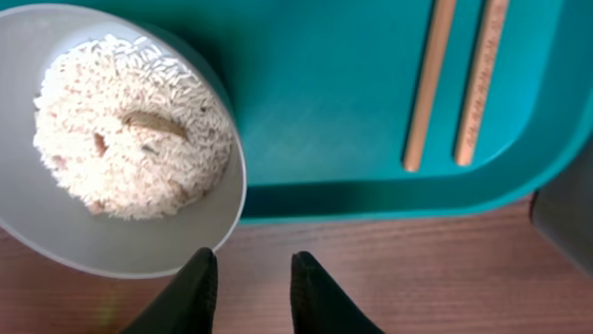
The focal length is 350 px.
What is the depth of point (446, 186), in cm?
17.0
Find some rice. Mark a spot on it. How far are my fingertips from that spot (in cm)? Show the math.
Where the fingertips would meet: at (251, 266), depth ≈ 9.5 cm
Rice: at (138, 169), depth ≈ 16.6 cm
Ahead = object depth - fingertip depth = 16.6 - 9.5 = 7.1 cm
Right of the fingertips ≈ -5.5 cm
Down from the fingertips ≈ -2.2 cm
Total distance = sqrt(ahead^2 + right^2 + down^2) = sqrt(7.1^2 + (-5.5)^2 + (-2.2)^2) = 9.2 cm
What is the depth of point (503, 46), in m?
0.142
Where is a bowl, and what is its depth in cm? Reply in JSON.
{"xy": [1, 56], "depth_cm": 13.1}
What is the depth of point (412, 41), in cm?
14.5
